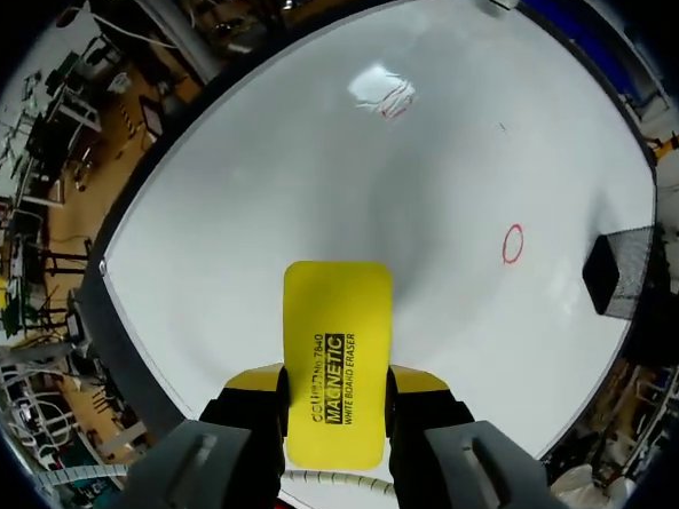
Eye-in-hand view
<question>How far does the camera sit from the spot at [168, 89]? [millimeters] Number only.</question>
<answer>949</answer>
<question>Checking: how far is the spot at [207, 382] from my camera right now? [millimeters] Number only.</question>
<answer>182</answer>
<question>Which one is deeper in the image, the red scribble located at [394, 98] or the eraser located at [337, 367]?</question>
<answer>red scribble</answer>
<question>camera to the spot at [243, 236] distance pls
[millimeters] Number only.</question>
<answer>188</answer>
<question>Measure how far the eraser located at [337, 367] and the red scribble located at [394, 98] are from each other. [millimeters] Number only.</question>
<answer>219</answer>
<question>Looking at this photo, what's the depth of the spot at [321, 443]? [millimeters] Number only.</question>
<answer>81</answer>
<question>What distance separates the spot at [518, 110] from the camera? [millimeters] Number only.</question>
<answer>174</answer>
